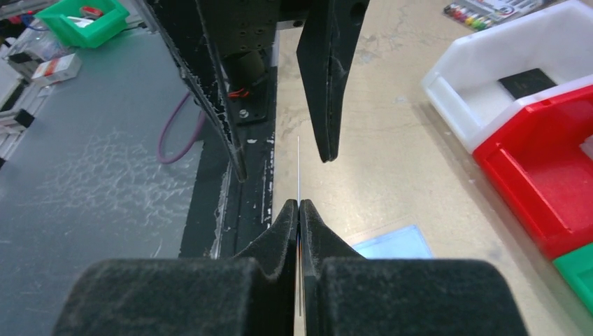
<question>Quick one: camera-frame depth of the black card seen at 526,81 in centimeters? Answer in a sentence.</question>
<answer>Relative to the camera, the black card seen at 526,81 sits at a depth of 38.3 centimeters.</answer>
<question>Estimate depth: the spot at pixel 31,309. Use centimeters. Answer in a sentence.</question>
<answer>Seen from the camera, the spot at pixel 31,309 lies at a depth of 36.3 centimeters.</answer>
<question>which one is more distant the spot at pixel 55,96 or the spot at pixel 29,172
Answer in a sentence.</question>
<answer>Between the spot at pixel 55,96 and the spot at pixel 29,172, the more distant from the lens is the spot at pixel 55,96.</answer>
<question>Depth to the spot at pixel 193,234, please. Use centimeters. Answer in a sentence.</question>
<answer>From the lens, the spot at pixel 193,234 is about 36.8 centimeters away.</answer>
